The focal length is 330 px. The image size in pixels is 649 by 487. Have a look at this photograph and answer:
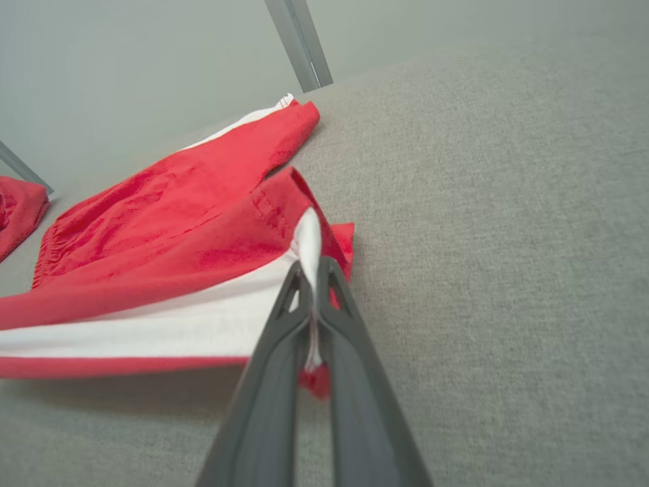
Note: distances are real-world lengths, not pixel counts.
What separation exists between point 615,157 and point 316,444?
216 millimetres

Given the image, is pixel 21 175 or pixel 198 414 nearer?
pixel 198 414

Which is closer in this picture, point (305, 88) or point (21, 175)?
point (305, 88)

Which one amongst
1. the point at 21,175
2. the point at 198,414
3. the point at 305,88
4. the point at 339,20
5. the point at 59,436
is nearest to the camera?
the point at 198,414

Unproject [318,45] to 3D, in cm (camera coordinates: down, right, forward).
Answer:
(-41.1, -1.2, 68.8)

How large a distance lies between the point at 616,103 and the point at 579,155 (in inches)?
2.21

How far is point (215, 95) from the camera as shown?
0.78 metres

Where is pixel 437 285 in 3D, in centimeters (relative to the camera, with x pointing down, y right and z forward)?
(2.1, 5.7, 17.4)

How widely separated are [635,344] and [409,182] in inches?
5.44

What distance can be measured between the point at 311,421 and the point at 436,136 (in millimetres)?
205

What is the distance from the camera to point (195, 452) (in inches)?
6.63

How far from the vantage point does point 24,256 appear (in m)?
0.41

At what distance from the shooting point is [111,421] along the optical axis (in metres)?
0.20

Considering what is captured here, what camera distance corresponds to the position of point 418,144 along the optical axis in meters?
0.25

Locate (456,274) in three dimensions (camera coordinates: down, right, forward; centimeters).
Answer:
(1.6, 6.7, 17.4)

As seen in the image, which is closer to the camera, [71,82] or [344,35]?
[344,35]

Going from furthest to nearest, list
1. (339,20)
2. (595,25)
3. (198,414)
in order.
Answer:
(339,20)
(595,25)
(198,414)

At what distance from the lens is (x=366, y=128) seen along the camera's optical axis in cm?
29.1

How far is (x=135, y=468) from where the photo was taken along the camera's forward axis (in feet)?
0.58

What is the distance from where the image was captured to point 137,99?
2.662 ft

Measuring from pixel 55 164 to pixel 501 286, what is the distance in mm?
1310

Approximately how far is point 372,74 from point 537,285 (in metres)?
0.31

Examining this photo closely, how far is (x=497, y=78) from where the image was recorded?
0.28m
